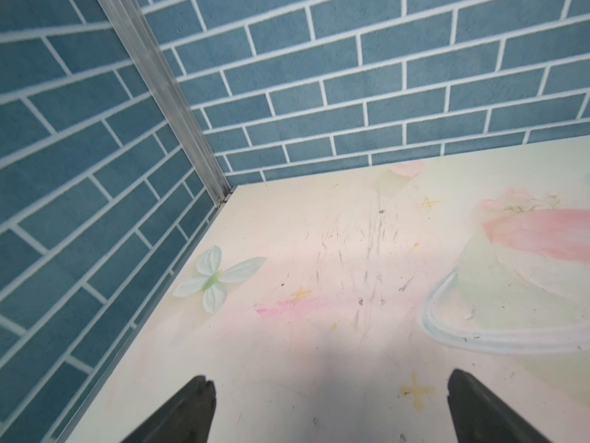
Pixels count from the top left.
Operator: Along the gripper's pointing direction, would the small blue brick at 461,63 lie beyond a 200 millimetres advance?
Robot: yes
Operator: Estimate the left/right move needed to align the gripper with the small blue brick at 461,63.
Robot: 180 millimetres right
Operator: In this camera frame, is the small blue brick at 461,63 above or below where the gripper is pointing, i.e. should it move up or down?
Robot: up
